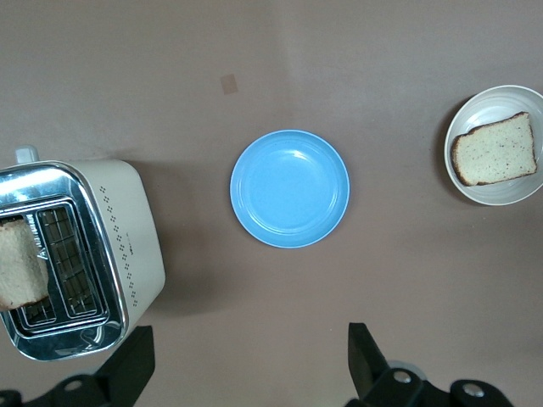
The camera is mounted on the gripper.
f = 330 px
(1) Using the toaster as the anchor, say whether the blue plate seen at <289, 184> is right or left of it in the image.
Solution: Right
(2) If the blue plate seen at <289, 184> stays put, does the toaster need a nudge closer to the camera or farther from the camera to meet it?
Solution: Farther
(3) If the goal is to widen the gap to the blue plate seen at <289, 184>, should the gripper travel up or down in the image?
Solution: Down
